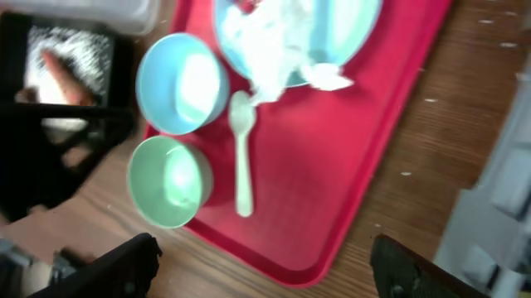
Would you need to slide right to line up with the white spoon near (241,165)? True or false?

False

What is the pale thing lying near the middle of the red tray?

A light-coloured spoon

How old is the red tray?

Can't tell from the photo.

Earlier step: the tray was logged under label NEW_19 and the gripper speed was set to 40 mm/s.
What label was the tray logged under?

The tray was logged under label NEW_19.

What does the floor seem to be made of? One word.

Wood

